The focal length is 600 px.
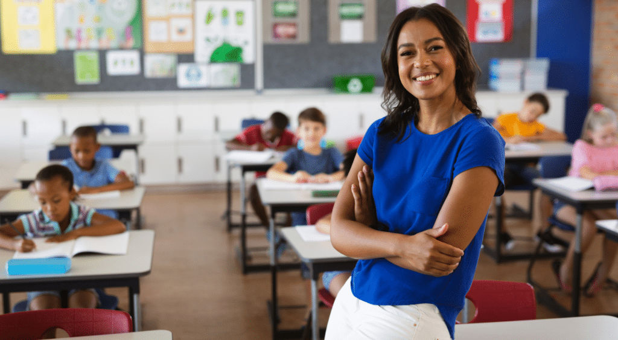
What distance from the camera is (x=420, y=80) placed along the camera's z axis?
115 centimetres

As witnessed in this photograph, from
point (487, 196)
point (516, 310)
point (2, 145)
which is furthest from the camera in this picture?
point (2, 145)

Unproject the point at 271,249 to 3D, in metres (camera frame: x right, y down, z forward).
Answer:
(-0.19, 0.40, 3.02)

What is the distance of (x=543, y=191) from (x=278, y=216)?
213 centimetres

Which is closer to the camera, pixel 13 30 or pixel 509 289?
pixel 509 289

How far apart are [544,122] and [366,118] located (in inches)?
77.4

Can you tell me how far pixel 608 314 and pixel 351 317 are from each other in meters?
2.48

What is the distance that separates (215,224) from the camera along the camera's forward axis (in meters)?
5.02

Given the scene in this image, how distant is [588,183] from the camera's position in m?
3.28

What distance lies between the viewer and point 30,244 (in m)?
2.13

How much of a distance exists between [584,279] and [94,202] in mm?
2890

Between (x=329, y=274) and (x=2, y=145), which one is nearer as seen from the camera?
(x=329, y=274)

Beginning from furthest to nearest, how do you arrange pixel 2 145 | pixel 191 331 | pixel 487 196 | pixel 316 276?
pixel 2 145 > pixel 191 331 > pixel 316 276 > pixel 487 196

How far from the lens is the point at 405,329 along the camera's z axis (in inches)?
43.4

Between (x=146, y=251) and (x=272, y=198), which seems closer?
(x=146, y=251)

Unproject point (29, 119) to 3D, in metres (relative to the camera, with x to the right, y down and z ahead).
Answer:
(-2.75, -0.50, 5.89)

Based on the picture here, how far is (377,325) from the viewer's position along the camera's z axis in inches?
44.3

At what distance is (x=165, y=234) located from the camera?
4.70 metres

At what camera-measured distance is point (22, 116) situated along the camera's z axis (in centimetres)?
588

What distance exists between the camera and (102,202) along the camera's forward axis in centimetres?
303

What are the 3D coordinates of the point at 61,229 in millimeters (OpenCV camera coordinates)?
(-993, 237, 2398)

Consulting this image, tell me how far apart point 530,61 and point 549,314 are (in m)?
4.05

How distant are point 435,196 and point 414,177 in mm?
58
